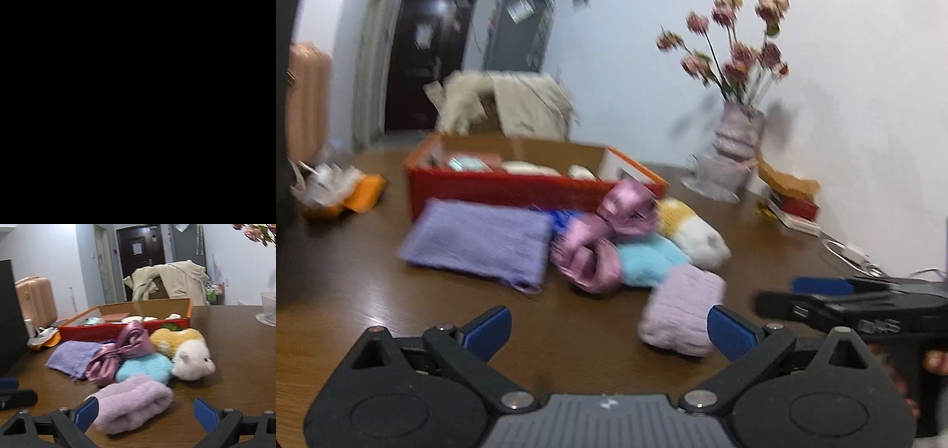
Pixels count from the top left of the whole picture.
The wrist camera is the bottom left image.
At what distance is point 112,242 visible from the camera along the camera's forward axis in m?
4.22

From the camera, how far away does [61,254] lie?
2684 millimetres

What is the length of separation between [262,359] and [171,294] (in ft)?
3.20

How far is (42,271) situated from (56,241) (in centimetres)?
59.8

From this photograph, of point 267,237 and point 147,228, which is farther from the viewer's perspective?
point 147,228

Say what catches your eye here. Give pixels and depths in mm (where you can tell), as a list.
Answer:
- pink satin bow [119, 351]: 303 mm
- purple towel [72, 357]: 362 mm
- yellow-white plush toy [191, 356]: 252 mm
- clear plastic cup [274, 309]
- red-orange box [121, 326]
- light blue plush [143, 368]: 277 mm

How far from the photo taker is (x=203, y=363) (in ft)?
0.82

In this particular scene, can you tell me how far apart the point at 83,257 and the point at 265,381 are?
3157 millimetres

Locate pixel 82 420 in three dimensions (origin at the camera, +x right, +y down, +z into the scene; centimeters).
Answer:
(-3.5, 5.2, 10.3)

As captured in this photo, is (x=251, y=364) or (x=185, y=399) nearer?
(x=185, y=399)

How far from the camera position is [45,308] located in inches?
28.46

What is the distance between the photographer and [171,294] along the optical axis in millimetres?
1219

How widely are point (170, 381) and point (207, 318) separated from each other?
348 mm

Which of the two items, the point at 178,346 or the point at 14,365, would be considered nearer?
the point at 178,346

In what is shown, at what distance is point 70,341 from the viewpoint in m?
0.41

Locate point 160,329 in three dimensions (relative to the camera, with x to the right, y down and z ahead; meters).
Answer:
(0.042, -0.012, 0.342)

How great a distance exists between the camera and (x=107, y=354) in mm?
305

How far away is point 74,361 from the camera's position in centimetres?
35.2
